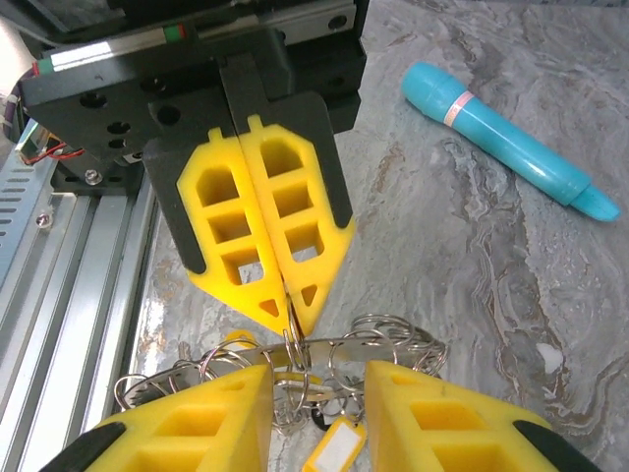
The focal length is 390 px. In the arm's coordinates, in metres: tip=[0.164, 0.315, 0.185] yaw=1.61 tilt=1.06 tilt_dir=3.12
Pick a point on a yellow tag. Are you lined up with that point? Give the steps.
Yellow tag: pixel (334, 448)
Where the gripper would land if lowered straight down: (290, 457)
Error right in the picture: about 0.026 m
Error up in the picture: about 0.005 m
Picture right, in the arm's axes = (cos(yaw), sin(yaw)) = (cos(1.61), sin(1.61)) = (-0.039, 0.999)
Picture up, in the arm's axes = (-sin(yaw), cos(yaw)) = (-0.999, -0.039)
Move = error right * picture right + error up * picture up = 0.026 * (-0.039, 0.999) + 0.005 * (-0.999, -0.039) = (-0.006, 0.026) m
New position = tip + move = (0.164, 0.315) + (-0.006, 0.026) = (0.158, 0.341) m
Length of the move = sqrt((-0.006)^2 + 0.026^2) = 0.027 m
Lined up (within 0.02 m)? 0.027 >= 0.02, so no
